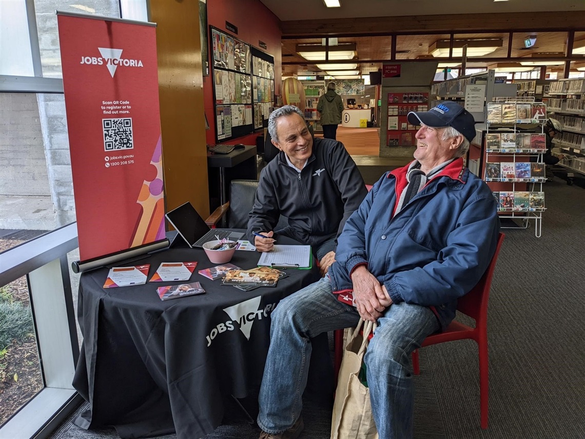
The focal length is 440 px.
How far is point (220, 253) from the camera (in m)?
1.89
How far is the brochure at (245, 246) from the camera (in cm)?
210.9
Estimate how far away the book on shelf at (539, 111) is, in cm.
462.5
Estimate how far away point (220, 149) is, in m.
4.03
